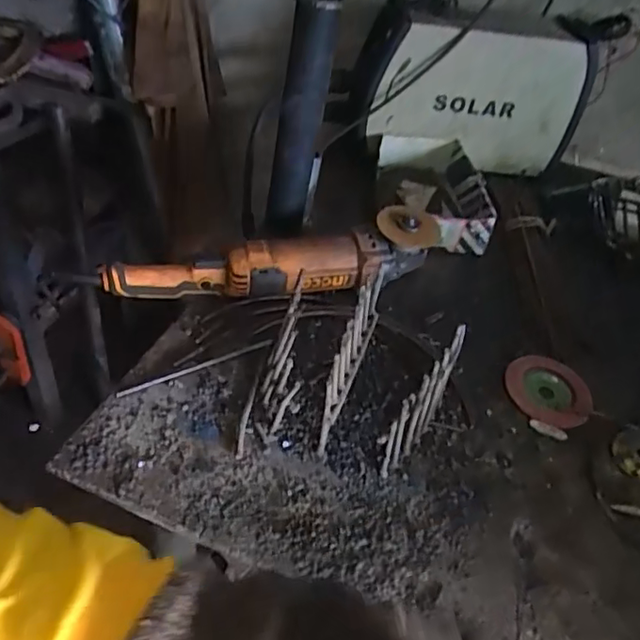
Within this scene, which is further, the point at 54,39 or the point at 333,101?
the point at 54,39

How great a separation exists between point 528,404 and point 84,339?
1208 mm

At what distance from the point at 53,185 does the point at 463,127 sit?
0.755 metres

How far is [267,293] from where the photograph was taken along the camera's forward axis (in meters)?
0.660

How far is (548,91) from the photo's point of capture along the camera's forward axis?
884 mm

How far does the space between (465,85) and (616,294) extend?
14.81 inches

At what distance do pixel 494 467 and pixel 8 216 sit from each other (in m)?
1.033

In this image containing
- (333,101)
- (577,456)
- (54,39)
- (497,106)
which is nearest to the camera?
(577,456)

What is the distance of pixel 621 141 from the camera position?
3.518ft

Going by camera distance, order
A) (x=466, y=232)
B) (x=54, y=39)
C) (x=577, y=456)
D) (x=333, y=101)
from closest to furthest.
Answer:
(x=577, y=456) < (x=466, y=232) < (x=333, y=101) < (x=54, y=39)

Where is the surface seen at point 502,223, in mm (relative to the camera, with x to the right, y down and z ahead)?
(262, -139, 842)

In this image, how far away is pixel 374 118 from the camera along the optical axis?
0.896 metres

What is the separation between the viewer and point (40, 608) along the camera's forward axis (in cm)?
21.5

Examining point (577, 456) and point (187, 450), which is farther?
point (577, 456)

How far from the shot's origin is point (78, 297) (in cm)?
145.5

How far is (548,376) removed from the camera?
0.644 m

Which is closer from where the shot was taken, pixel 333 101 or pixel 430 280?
pixel 430 280

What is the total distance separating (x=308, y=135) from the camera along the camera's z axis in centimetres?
69.7

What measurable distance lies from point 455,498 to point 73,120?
3.418 ft

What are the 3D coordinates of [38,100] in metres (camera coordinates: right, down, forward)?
(-0.547, -0.426, 1.113)

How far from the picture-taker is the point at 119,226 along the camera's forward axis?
4.536 feet

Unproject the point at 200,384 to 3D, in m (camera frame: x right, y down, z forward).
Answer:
(-0.117, 0.063, 0.565)

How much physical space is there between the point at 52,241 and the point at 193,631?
111.3 centimetres
